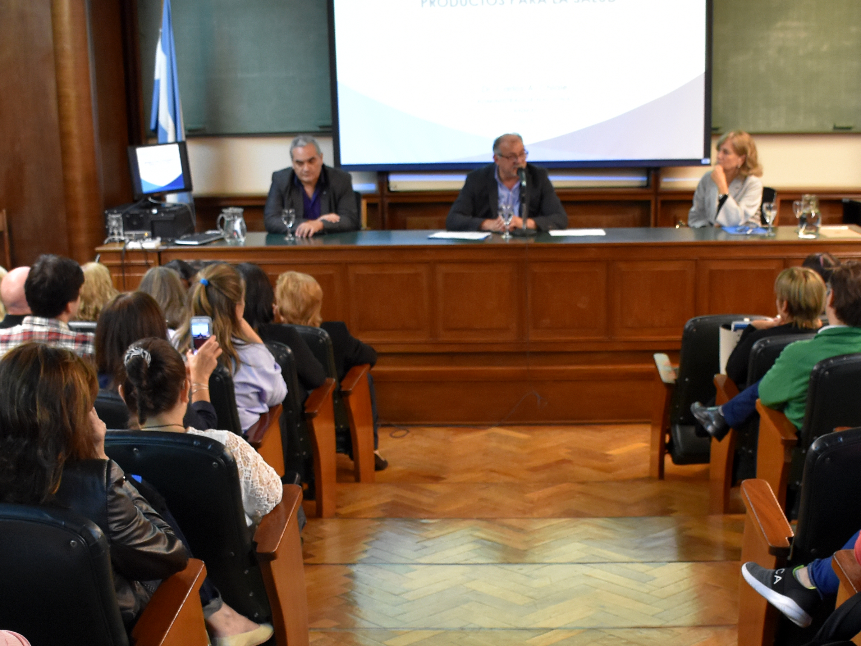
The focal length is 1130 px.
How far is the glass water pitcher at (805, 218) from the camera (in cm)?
574.6
